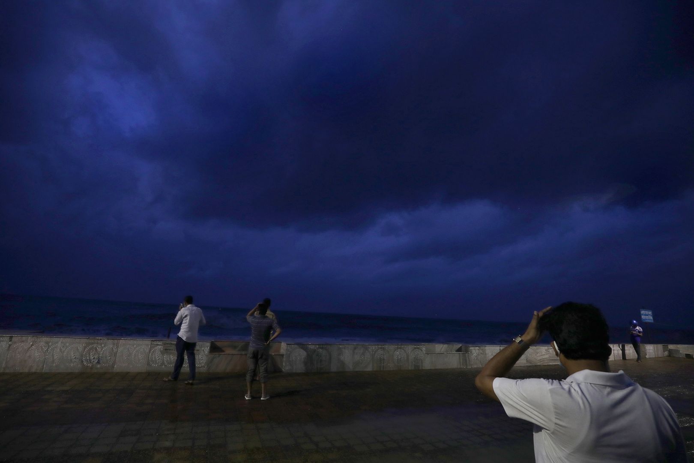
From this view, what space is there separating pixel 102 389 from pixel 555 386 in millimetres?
8266

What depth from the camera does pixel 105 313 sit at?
1849 inches

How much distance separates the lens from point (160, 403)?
6.26 metres

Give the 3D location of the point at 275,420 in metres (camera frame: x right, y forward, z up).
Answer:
(-1.16, 5.64, -3.05)

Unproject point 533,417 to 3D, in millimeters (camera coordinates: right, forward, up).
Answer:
(833, 1560, -829)

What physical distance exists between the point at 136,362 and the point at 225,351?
2704mm

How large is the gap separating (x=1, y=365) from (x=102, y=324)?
3313cm

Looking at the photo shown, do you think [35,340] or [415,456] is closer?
[415,456]

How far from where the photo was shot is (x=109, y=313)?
47.2m

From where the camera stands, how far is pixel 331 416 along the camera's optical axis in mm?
6020

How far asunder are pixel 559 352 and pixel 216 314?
52.8 m

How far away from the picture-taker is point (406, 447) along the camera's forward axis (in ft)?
15.8

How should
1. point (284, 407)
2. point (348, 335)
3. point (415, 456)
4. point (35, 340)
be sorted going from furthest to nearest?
point (348, 335) → point (35, 340) → point (284, 407) → point (415, 456)

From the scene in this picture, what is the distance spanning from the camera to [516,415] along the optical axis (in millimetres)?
1601

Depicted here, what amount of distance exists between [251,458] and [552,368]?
478 inches

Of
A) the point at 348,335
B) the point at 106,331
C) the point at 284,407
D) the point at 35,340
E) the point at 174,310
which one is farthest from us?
the point at 174,310

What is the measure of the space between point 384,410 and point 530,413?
556 cm

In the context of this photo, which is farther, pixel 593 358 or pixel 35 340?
pixel 35 340

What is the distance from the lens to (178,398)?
6.63 m

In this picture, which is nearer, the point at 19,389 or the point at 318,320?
the point at 19,389

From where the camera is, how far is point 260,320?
7043mm

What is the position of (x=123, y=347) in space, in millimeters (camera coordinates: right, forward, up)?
(-5428, 8469, -2820)

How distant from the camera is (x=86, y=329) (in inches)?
1216
